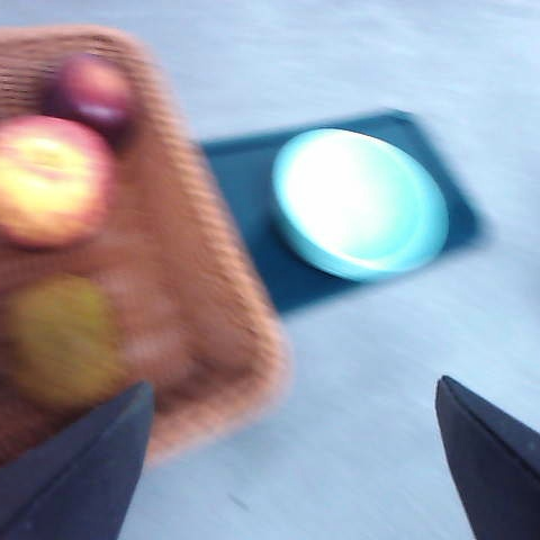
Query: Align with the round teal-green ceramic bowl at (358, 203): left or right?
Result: right
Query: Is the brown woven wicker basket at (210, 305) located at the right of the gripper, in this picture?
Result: no
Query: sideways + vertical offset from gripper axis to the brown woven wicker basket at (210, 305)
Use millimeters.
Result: 54 mm to the left / 60 mm down
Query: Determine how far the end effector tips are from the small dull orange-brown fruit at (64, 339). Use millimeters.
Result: approx. 179 mm
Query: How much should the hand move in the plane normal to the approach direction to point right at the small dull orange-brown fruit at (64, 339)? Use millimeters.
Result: 118 mm to the left / 52 mm down
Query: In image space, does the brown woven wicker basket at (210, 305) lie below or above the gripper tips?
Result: above
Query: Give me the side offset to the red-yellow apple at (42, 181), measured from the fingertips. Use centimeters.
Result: 13.7 cm to the left
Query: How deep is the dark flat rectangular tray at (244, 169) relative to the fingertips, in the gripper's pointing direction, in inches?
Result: approx. 12.5 in
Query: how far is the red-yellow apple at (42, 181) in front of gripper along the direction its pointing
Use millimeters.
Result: approx. 169 mm
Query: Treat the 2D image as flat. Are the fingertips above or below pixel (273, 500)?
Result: above
